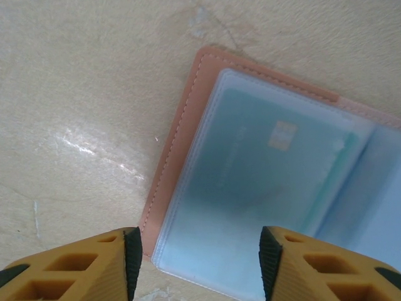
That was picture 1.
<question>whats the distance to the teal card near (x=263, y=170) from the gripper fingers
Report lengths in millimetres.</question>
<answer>37</answer>
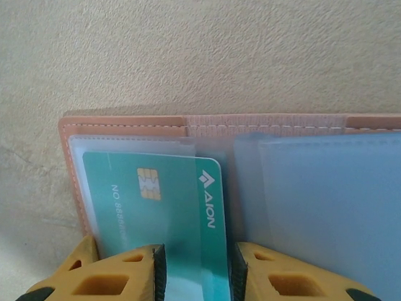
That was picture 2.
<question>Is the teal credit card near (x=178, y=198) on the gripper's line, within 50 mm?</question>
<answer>Yes</answer>
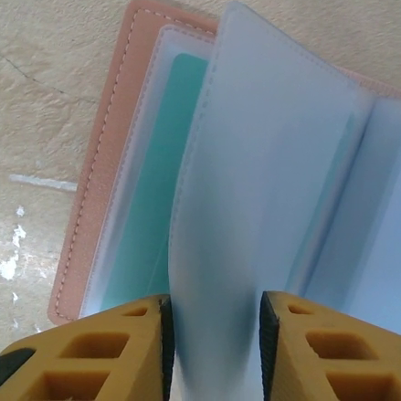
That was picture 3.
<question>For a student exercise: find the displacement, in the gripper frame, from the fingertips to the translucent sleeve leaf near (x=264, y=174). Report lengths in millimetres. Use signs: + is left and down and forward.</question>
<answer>[-12, -32, +16]</answer>
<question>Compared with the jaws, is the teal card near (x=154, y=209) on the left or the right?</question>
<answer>left</answer>
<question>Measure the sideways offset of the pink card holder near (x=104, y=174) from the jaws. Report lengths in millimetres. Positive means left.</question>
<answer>+36</answer>
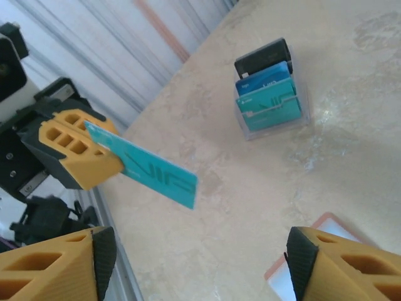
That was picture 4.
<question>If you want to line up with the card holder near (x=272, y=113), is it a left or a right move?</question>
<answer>right</answer>
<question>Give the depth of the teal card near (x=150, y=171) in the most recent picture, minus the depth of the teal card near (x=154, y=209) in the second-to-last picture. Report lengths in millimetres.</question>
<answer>61</answer>
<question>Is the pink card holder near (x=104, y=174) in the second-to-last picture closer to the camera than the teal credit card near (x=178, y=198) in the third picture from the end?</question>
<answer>No</answer>
